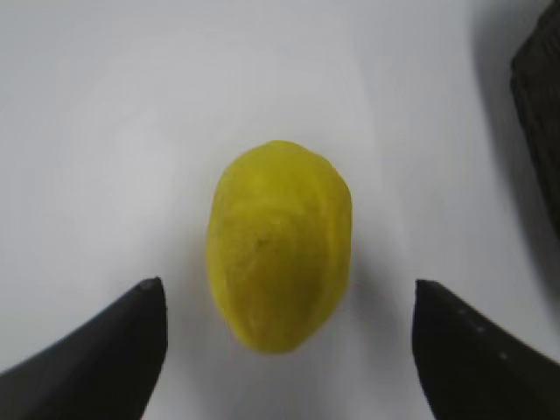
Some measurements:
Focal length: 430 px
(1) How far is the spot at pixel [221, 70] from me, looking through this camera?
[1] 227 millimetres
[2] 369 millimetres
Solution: 1
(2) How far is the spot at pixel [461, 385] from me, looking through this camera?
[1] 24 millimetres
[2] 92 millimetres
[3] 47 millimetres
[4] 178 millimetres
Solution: 2
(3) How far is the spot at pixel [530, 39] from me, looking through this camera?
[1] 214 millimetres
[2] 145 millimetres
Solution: 1
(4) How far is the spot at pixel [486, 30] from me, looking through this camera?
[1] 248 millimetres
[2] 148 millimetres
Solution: 1
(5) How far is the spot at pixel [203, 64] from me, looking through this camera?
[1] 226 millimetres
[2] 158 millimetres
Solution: 1
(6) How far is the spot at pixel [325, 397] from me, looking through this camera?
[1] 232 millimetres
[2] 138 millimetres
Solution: 1
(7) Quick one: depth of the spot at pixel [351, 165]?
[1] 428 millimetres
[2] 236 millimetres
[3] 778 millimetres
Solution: 2
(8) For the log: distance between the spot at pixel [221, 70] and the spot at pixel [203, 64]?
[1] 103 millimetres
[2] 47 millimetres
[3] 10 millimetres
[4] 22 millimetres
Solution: 3
